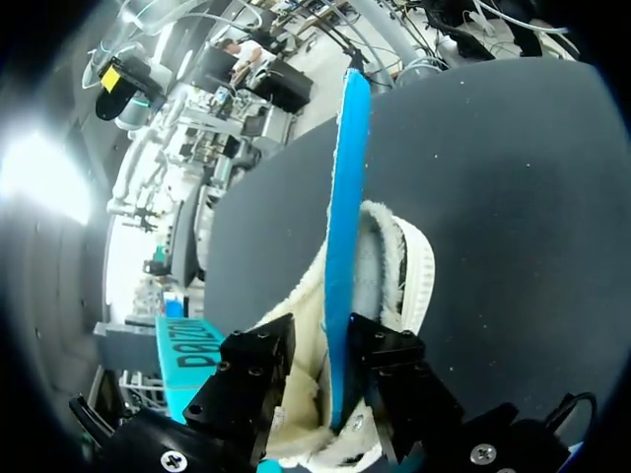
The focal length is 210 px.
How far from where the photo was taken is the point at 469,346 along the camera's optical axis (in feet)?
0.343

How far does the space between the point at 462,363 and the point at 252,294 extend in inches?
12.00

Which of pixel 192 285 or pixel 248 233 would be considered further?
pixel 192 285

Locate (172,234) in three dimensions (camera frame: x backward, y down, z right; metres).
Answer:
(-2.419, -0.111, -2.117)

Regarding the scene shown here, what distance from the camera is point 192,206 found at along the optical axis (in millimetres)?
1105

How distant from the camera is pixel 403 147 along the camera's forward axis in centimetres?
17.3

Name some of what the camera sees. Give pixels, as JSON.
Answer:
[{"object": "blue-edged insole", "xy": [347, 197]}, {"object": "shoe", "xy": [413, 269]}]

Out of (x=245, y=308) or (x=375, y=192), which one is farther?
(x=245, y=308)

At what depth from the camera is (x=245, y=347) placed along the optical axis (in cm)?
7.3

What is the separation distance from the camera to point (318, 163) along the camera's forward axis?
26.1cm

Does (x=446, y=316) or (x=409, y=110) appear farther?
(x=409, y=110)

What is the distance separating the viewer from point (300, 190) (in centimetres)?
27.7

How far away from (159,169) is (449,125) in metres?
2.308

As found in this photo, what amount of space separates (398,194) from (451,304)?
4.02 inches

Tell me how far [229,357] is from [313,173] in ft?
0.786

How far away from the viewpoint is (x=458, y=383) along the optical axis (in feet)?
0.329

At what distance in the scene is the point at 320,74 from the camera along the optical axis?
1730 millimetres

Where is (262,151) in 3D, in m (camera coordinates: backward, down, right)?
(-1.841, -0.881, -0.565)
